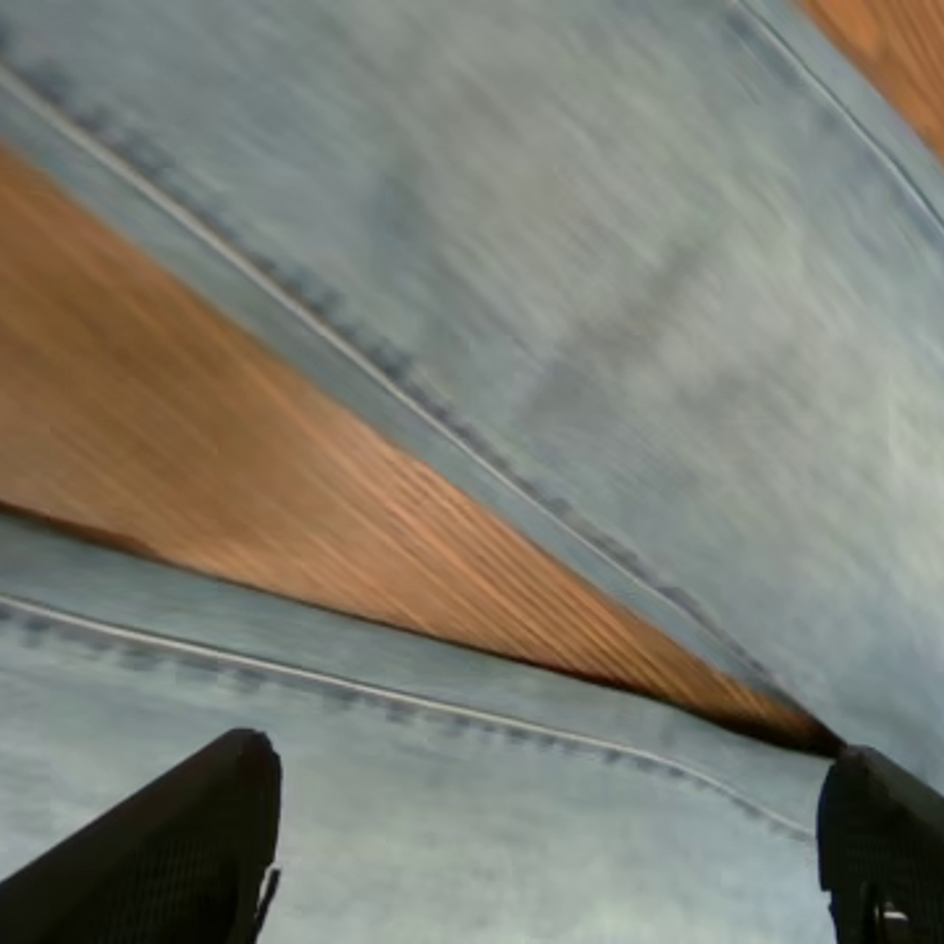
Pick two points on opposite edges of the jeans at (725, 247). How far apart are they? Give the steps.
Physical size ≈ 18.5 cm
Opposite edges: (519, 527), (854, 74)
Apparent size = √((854 − 519)² + (527 − 74)²) = 563 px
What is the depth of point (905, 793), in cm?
7.8
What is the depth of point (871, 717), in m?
0.35
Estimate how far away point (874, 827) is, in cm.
8.1
